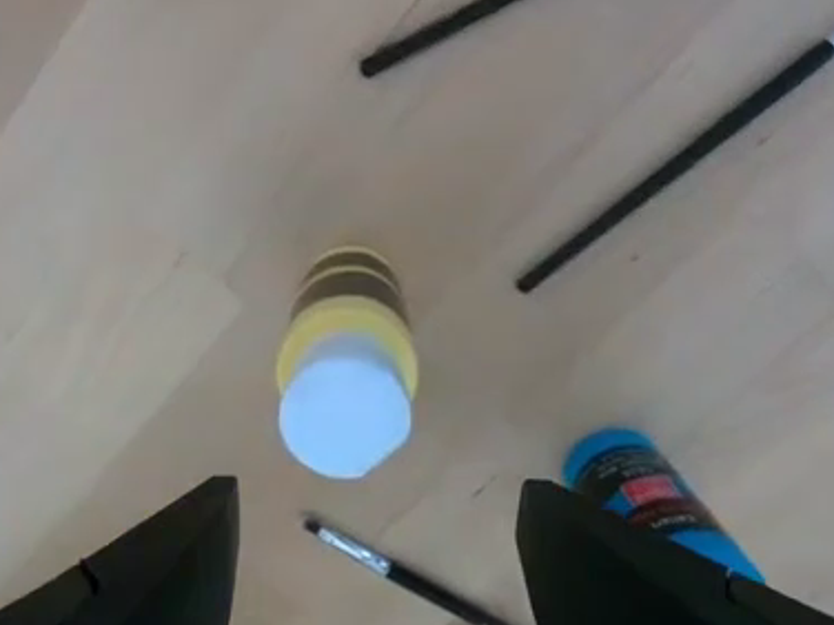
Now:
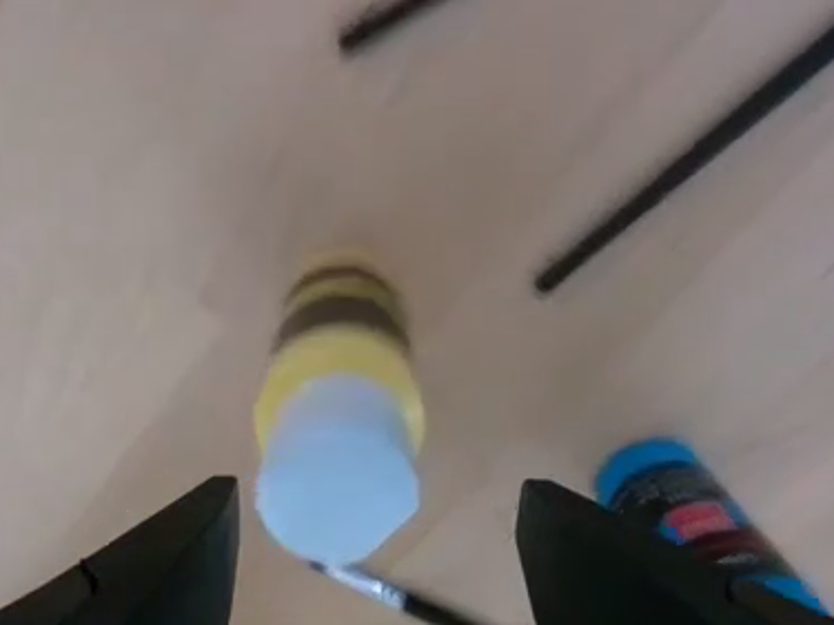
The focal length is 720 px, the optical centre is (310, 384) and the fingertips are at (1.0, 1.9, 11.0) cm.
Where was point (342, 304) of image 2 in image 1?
[354, 279]
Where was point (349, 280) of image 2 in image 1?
[358, 266]
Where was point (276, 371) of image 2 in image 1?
[293, 333]
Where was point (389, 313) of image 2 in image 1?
[394, 293]
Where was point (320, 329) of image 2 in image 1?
[333, 300]
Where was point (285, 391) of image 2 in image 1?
[304, 344]
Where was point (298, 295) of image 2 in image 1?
[312, 277]
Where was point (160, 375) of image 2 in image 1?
[182, 349]
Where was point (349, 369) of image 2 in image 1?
[358, 333]
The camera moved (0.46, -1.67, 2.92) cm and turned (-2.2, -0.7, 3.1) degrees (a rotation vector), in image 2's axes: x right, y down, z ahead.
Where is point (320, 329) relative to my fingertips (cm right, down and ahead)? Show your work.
Same point in image 1: (333, 300)
Lens distortion: small
With the camera's turn undone = (333, 300) rotated by (2.2, 0.7, -3.1) degrees = (337, 270)
Shift in y = 270 - 329 = -59 px
Pixels from centre = 270 - 384 = -114 px
Depth = (focal length * move down - pixels from centre * move ahead) / shift = (720 * (-1.67) - (-114) * 2.92) / (-59) = (-1202.4 - (-332.88)) / (-59) = -869.52 / (-59) = 14.7 cm
Right of the camera = (x - centre x) * depth / focal length = (320 - 310) * 14.7 / 720 = 0.2 cm
Down from the camera = (y - centre y) * depth / focal length = (329 - 384) * 14.7 / 720 = -1.1 cm
Offset = (right, down, depth) - fingertips = (0.2, -1.1, 14.7) - (1.0, 1.9, 11.0) = (-0.8, -3.0, 3.7) cm
If I closed now, would that point be between the fingertips? no
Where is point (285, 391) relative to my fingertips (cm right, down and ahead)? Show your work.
Same point in image 1: (304, 344)
Lens distortion: small
With the camera's turn undone = (304, 344) rotated by (2.2, 0.7, -3.1) degrees = (310, 316)
Shift in y = 316 - 391 = -75 px
Pixels from centre = 316 - 384 = -68 px
Depth = (focal length * move down - pixels from centre * move ahead) / shift = (720 * (-1.67) - (-68) * 2.92) / (-75) = (-1202.4 - (-198.56)) / (-75) = -1003.84 / (-75) = 13.4 cm
Right of the camera = (x - centre x) * depth / focal length = (285 - 310) * 13.4 / 720 = -0.5 cm
Down from the camera = (y - centre y) * depth / focal length = (391 - 384) * 13.4 / 720 = 0.1 cm
Offset = (right, down, depth) - fingertips = (-0.5, 0.1, 13.4) - (1.0, 1.9, 11.0) = (-1.5, -1.8, 2.4) cm
If I closed now, would that point be between the fingertips? no
